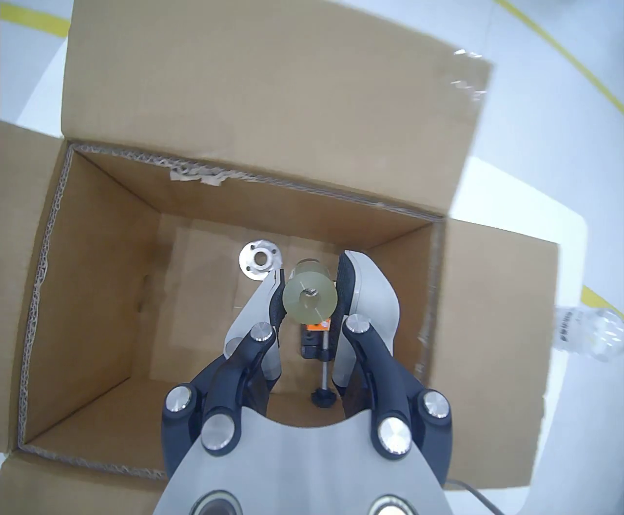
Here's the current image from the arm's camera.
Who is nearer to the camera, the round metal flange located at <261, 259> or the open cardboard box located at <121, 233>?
The open cardboard box

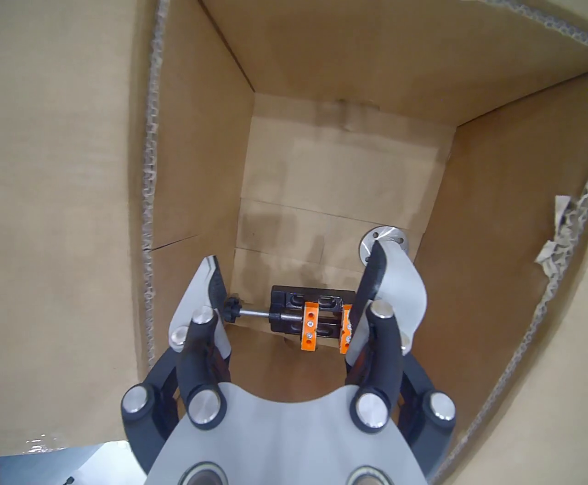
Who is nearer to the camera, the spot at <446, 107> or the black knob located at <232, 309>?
The spot at <446, 107>

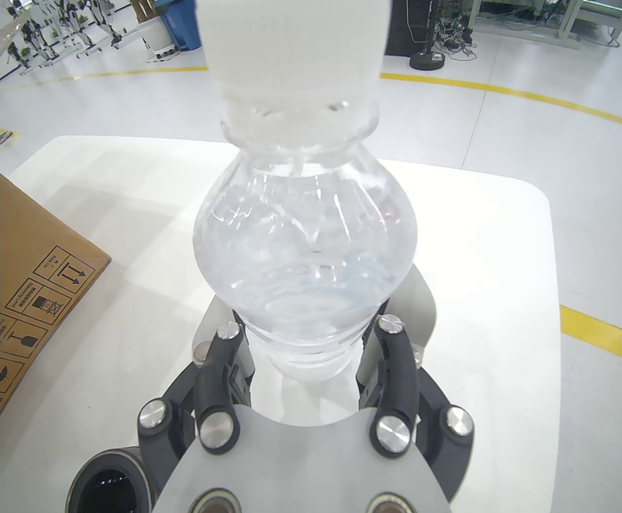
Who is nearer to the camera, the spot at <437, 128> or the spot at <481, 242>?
The spot at <481, 242>

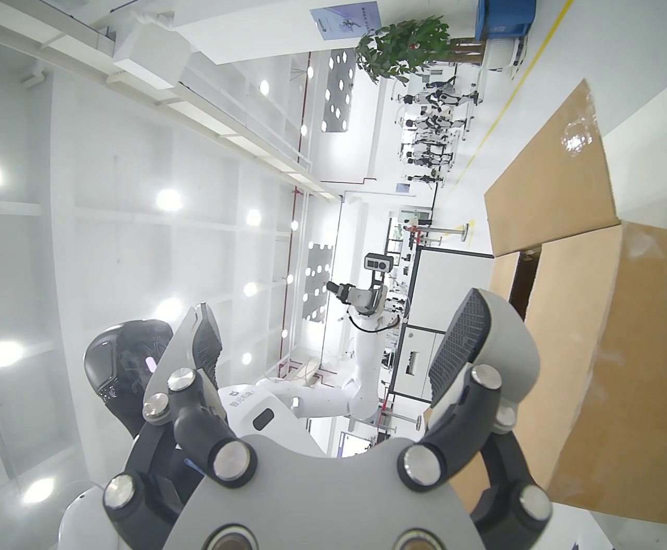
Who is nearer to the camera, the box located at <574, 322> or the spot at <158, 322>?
The box located at <574, 322>

